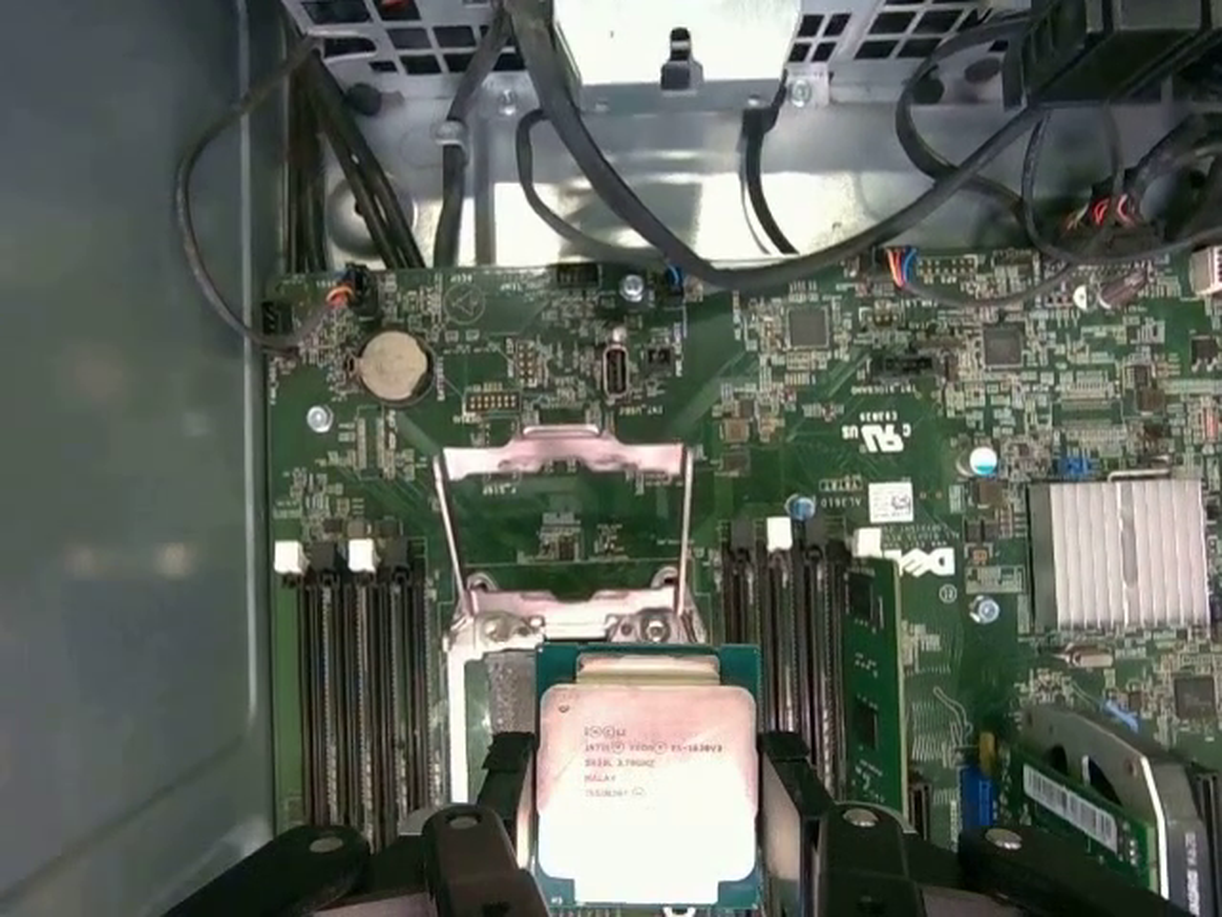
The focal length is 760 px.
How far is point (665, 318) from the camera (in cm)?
22.7
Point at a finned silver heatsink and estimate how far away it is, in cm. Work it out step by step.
Pixel: (1117, 554)
Endpoints: (1034, 558), (1205, 550)
Size in pixels = √((1205 - 1034)² + (558 - 550)²) = 171 px
Actual size ≈ 4.7 cm
Depth = focal length × actual size / size in pixels = 760 × 4.7 / 171 = 20.9 cm
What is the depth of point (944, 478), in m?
0.22
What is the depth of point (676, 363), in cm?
22.6
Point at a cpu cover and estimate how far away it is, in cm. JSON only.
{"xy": [564, 453], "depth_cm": 22.4}
